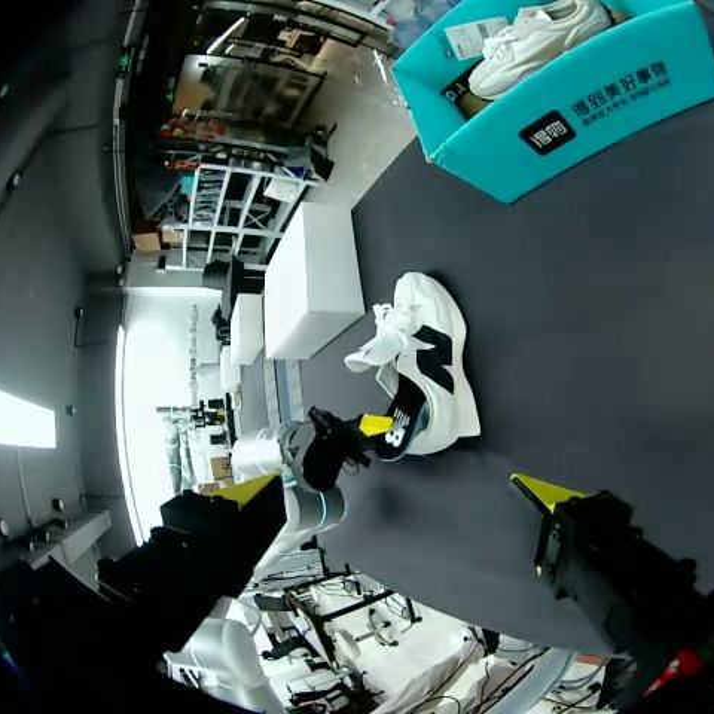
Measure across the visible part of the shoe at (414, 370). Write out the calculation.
Physical size ≈ 22.7 cm
Edge pixels: (392, 305), (442, 450)
Size in pixels = sqrt((442 - 392)^2 + (450 - 305)^2) = 153 px
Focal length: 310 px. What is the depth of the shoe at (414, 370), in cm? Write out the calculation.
Distance = focal length * physical size / size in pixels = 310 * 22.7 / 153 = 46.0 cm
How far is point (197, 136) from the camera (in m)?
2.011
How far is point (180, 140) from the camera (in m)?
1.948
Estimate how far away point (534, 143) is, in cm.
26.4
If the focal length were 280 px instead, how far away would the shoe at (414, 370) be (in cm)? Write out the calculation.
Distance = focal length * physical size / size in pixels = 280 * 22.7 / 153 = 41.5 cm
